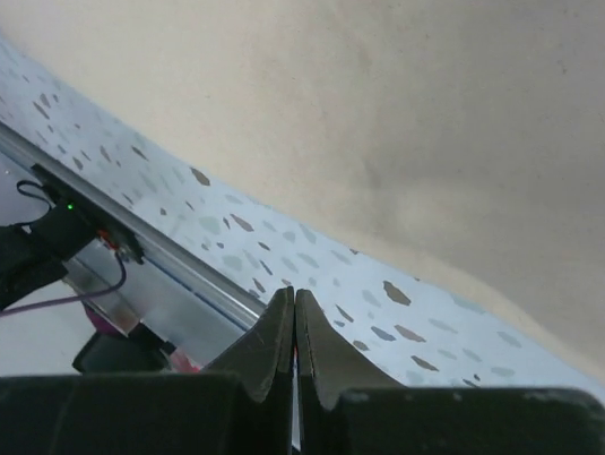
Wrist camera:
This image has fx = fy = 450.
Question: Estimate the distance from the camera to point (19, 2). (Unit: centimetres)
Answer: 29

Question: Please report how much more distance separates the camera from point (53, 70) than from point (408, 337). (Unit: centimetres)
Answer: 6

Question: From point (408, 337), how far is point (333, 286) (centimetres)?
Answer: 6

